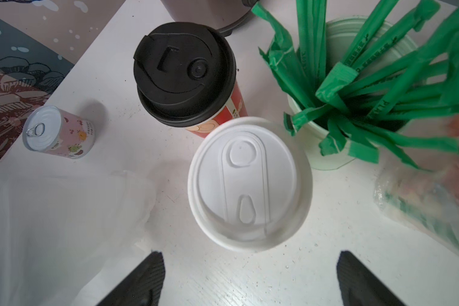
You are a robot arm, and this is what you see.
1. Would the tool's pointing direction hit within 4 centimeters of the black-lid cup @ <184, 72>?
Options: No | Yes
No
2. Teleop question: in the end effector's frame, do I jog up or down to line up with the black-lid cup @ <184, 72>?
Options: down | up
up
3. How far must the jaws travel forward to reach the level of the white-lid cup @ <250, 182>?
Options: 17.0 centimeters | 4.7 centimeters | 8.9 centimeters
4.7 centimeters
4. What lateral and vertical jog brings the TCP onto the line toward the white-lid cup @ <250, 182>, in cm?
left: 0.1 centimeters, up: 0.8 centimeters
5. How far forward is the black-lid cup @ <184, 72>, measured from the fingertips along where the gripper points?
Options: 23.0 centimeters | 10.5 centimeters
10.5 centimeters
